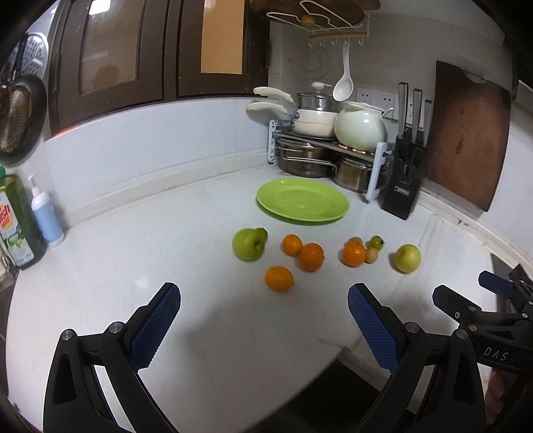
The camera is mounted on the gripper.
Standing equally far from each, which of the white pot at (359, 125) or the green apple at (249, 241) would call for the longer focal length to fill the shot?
the green apple
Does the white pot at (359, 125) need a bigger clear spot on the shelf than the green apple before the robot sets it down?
yes
